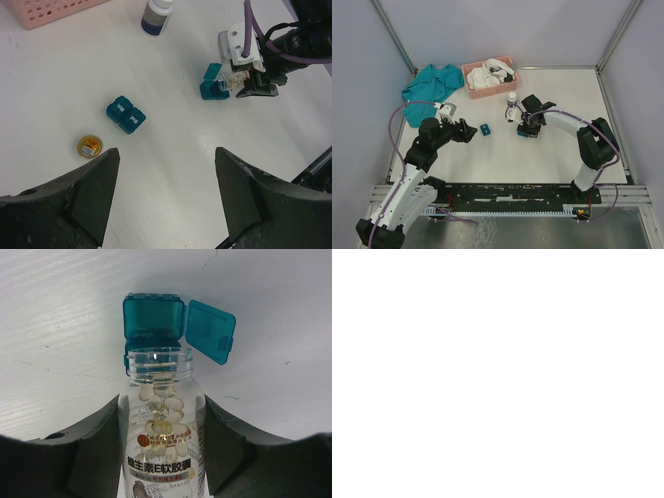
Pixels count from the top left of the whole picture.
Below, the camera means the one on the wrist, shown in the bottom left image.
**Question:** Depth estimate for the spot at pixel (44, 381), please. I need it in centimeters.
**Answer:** 16.6 cm

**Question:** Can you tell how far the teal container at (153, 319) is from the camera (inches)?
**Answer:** 5.2 in

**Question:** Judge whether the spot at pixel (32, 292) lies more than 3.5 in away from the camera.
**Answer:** Yes

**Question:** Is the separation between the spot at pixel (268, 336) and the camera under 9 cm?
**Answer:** No

